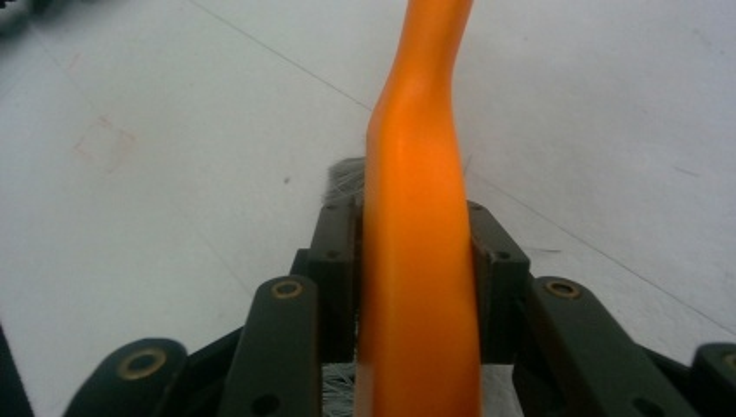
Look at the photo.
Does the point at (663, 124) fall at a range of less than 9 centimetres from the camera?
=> Nope
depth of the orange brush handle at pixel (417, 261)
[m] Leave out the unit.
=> 0.080
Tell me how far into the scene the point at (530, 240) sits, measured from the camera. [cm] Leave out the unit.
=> 12.9
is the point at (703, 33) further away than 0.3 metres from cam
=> Nope
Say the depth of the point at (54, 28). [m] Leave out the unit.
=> 0.287
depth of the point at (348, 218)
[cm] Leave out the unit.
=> 9.5
